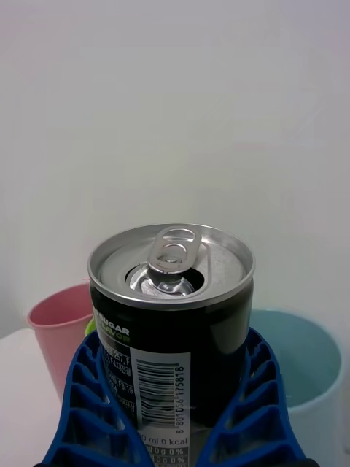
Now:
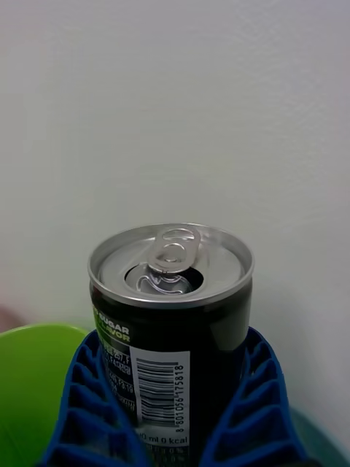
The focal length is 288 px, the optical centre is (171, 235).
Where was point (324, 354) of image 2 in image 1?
[326, 295]
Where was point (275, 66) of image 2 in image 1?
[288, 151]
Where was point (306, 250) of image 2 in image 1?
[309, 235]
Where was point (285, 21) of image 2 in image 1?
[291, 134]
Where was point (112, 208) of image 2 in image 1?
[205, 218]
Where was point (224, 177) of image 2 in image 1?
[266, 200]
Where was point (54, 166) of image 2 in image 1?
[173, 196]
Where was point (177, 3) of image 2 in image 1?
[243, 125]
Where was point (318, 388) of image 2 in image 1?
[325, 319]
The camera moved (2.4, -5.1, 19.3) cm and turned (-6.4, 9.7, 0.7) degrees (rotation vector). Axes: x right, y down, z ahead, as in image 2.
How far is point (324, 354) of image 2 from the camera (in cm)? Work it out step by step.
Match in image 1: (326, 295)
Lens distortion: small
With the camera's turn undone = (326, 295) rotated by (6.4, -9.7, -0.7) degrees = (266, 258)
Parallax in y = 258 − 354 = -96 px
Pixels from centre = 258 − 235 = 23 px
Depth = (focal length × move down − pixels from centre × move ahead) ÷ parallax = (288 × (-5.1) − 23 × 19.3) ÷ (-96) = (-1468.8 − 443.9) ÷ (-96) = -1912.7 ÷ (-96) = 19.9 cm
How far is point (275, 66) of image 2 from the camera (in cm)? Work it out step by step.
Match in image 1: (288, 151)
Lens distortion: small
With the camera's turn undone = (288, 151) rotated by (6.4, -9.7, -0.7) degrees = (236, 119)
Parallax in y = 119 − 66 = 53 px
Pixels from centre = 119 − 235 = -116 px
Depth = (focal length × move down − pixels from centre × move ahead) ÷ parallax = (288 × (-5.1) − (-116) × 19.3) ÷ 53 = (-1468.8 − (-2238.8)) ÷ 53 = 770 ÷ 53 = 14.5 cm
